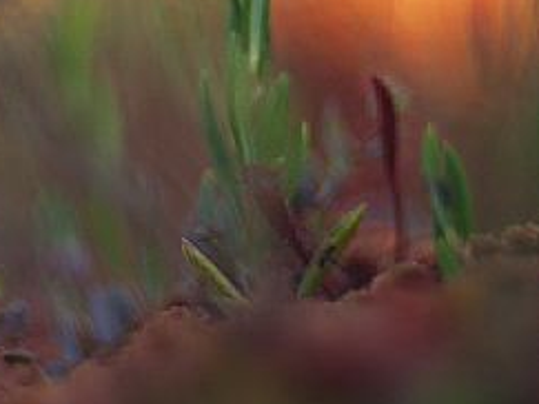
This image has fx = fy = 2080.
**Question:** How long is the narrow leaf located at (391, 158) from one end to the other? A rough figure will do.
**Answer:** around 2 cm

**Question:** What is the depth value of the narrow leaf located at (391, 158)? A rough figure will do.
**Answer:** around 27 cm

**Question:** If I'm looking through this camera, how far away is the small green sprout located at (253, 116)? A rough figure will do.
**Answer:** around 27 cm

